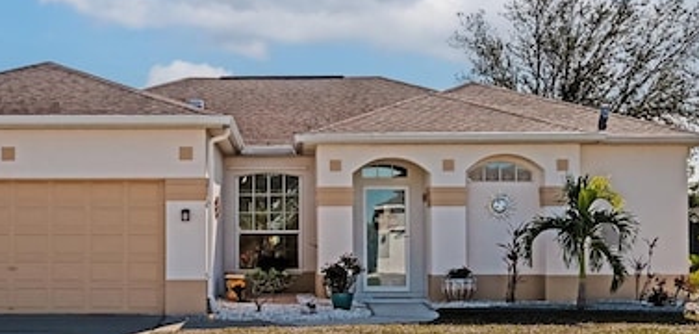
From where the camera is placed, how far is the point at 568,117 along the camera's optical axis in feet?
69.7

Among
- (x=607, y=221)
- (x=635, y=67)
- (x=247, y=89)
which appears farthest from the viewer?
(x=635, y=67)

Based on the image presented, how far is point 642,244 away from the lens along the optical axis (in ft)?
64.6

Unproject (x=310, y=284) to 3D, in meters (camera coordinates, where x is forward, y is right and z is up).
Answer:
(20.43, -0.74, -2.24)

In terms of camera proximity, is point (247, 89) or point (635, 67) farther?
point (635, 67)

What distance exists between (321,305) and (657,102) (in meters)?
22.1

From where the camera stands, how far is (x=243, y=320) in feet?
50.6

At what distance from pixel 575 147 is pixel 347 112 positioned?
20.8 feet

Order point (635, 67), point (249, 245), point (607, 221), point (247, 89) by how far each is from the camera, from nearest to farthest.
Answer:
point (607, 221) → point (249, 245) → point (247, 89) → point (635, 67)

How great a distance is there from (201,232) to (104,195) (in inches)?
61.3

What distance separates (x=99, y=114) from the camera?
15486 mm

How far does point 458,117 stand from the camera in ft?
63.8

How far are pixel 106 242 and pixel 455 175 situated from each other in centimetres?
622

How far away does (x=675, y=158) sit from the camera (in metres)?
19.8

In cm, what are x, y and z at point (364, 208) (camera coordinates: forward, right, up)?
(1957, 26, -76)

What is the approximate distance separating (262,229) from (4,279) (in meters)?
5.89

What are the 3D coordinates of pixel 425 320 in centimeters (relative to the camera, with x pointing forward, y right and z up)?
(1564, 109, -221)

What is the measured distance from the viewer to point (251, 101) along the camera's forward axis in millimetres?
24267

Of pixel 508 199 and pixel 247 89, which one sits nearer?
pixel 508 199

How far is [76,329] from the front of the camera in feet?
46.4

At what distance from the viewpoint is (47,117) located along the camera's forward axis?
15.3m

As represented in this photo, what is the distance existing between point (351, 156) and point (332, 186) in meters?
0.61
